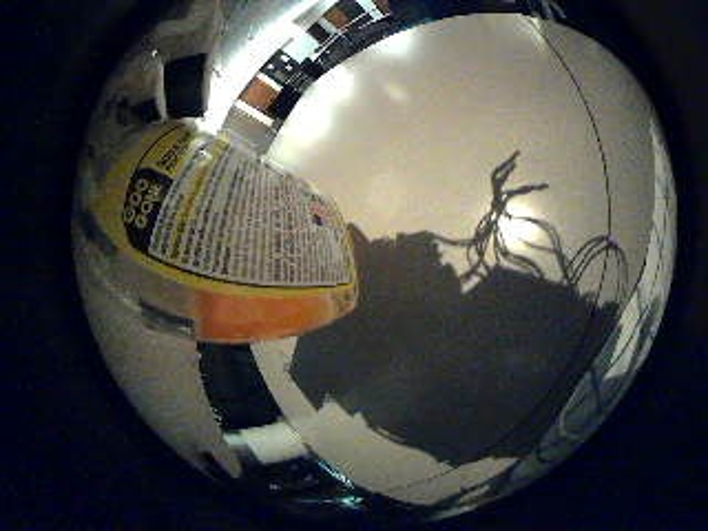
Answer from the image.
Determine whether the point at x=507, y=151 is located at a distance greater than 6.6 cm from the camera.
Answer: Yes
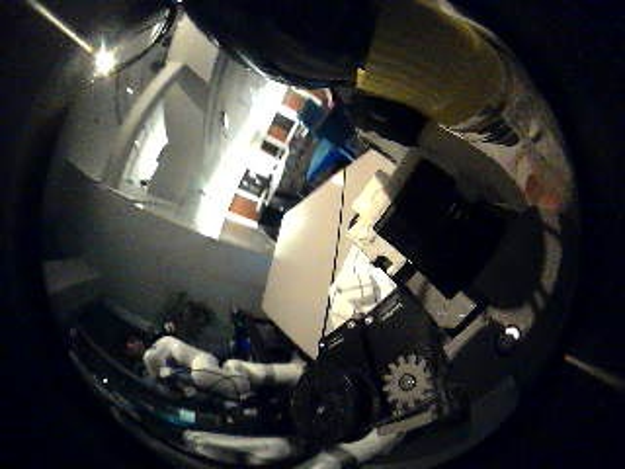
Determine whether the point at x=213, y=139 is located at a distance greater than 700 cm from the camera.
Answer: No
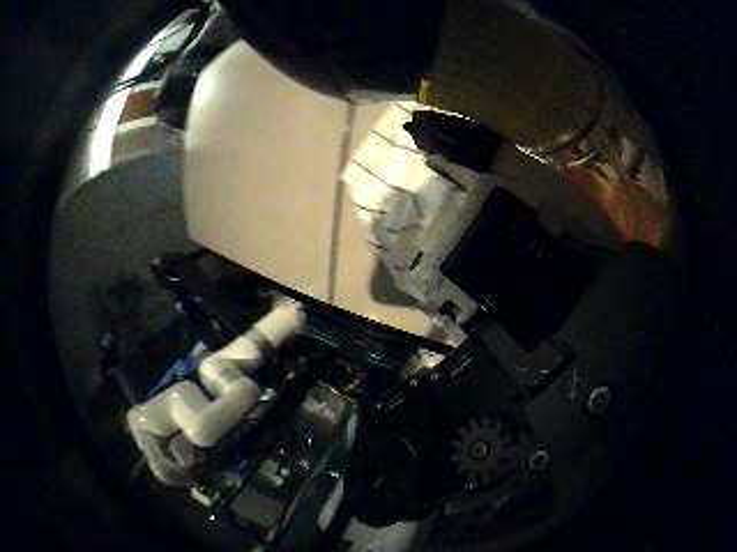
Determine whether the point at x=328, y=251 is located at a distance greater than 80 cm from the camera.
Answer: No
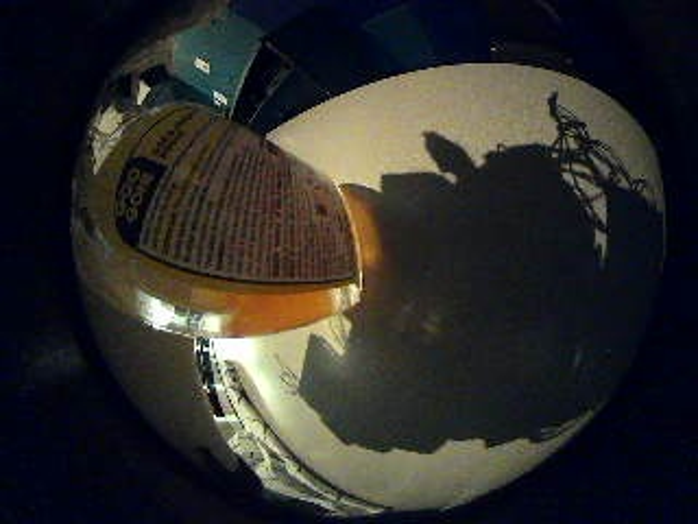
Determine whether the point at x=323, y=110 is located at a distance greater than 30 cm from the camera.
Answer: No
